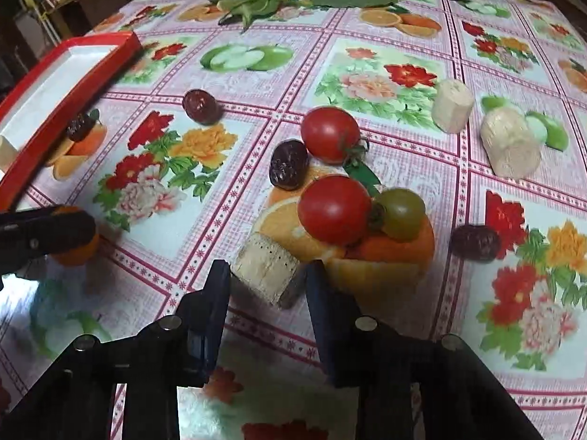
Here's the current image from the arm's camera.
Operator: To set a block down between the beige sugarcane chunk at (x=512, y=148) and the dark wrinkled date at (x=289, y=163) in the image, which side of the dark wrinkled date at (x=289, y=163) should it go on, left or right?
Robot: right
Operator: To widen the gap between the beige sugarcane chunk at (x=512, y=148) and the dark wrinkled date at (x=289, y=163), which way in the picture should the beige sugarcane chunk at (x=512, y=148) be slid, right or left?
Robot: right
